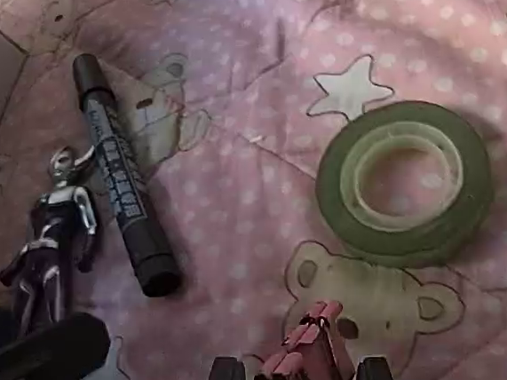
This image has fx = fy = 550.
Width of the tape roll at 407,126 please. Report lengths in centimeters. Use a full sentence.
To grasp the tape roll at 407,126, the gripper must open about 4.8 centimeters.
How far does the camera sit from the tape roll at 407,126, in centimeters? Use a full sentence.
Measured from the camera, the tape roll at 407,126 is 15.5 centimeters away.
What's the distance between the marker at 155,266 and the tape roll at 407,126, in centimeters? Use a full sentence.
The marker at 155,266 and the tape roll at 407,126 are 8.8 centimeters apart.
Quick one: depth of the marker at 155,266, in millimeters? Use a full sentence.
The distance from the camera to the marker at 155,266 is 168 millimeters.
